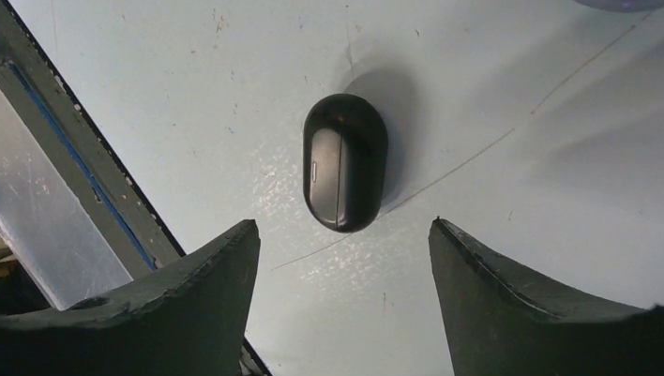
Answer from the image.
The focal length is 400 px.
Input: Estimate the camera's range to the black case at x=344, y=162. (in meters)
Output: approximately 0.171 meters
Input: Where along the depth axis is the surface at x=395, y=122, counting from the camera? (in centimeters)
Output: approximately 17.4 centimeters
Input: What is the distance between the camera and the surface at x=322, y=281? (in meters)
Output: approximately 0.251 meters
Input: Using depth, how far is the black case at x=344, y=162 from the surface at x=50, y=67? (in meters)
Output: approximately 0.313 meters
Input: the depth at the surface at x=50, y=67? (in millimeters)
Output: approximately 345 millimeters
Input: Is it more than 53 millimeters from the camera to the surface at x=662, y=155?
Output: yes
